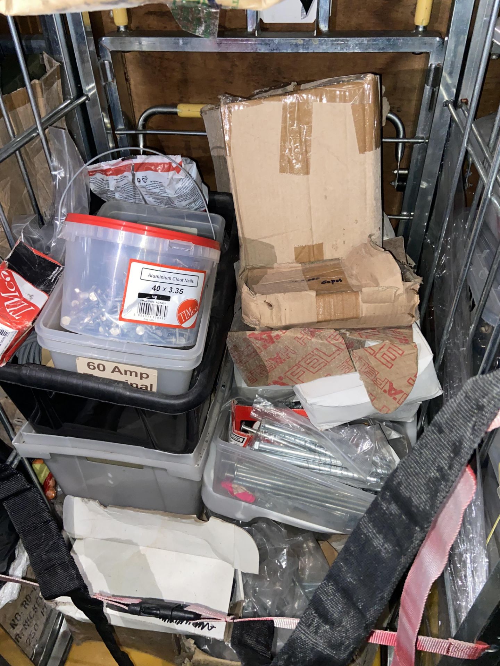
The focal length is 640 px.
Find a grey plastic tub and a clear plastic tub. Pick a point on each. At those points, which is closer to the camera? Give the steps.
Grey plastic tub: pixel (128, 466), depth ≈ 89.7 cm
Clear plastic tub: pixel (121, 351), depth ≈ 77.4 cm
Compare the depths: 77.4 < 89.7
Closer: clear plastic tub
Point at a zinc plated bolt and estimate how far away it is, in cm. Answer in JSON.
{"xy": [299, 485], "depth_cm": 85.9}
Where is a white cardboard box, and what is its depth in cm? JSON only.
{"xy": [157, 562], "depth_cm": 90.6}
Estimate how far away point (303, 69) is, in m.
0.95
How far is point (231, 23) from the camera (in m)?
0.92
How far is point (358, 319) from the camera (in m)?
0.83
